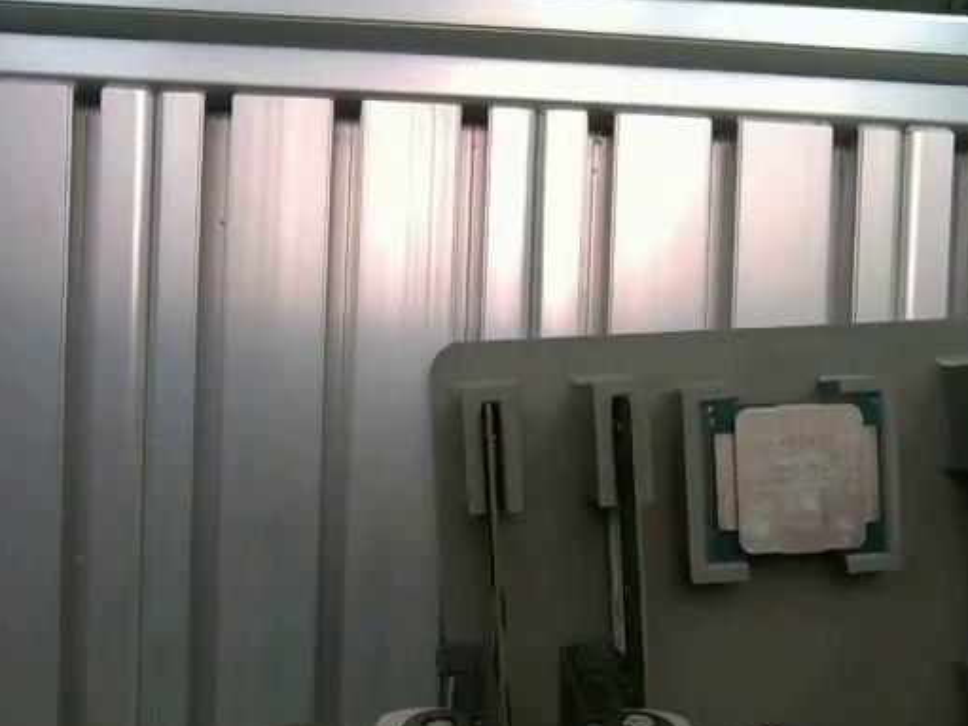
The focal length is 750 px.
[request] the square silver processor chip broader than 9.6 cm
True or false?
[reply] false
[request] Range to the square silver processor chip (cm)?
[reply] 21.7
